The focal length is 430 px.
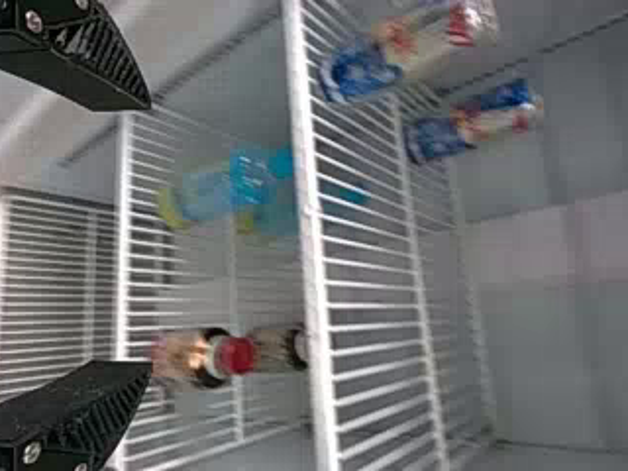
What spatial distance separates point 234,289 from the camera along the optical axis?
0.62 m

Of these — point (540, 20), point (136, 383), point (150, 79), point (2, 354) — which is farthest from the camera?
point (2, 354)

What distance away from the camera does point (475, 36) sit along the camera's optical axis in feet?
0.95

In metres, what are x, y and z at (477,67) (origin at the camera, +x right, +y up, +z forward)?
(0.211, 0.217, 0.551)

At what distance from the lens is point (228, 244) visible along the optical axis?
646 millimetres

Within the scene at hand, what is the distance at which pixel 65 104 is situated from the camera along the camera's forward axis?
0.56 metres

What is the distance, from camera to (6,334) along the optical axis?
773 millimetres

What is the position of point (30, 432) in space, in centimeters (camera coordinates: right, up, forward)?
(-7.0, -4.8, 10.3)

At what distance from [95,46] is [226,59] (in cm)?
38.8

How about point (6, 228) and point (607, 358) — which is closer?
point (607, 358)

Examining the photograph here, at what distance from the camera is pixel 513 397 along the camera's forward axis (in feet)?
1.75

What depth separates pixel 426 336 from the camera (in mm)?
416

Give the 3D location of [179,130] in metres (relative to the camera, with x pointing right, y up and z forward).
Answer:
(-0.193, 0.150, 0.605)

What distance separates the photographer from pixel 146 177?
54.7cm

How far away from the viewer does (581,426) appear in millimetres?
489

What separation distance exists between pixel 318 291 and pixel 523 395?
0.38 m

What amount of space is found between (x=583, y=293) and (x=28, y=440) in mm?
553

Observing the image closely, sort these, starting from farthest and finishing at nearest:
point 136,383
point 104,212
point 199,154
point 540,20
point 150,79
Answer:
1. point 104,212
2. point 199,154
3. point 150,79
4. point 540,20
5. point 136,383

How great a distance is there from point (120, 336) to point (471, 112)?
442 mm

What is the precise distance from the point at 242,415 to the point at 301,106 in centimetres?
48.2

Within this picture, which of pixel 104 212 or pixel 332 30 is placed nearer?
pixel 332 30

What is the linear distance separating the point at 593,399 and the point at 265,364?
1.279 feet

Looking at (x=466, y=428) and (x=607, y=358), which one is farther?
(x=466, y=428)
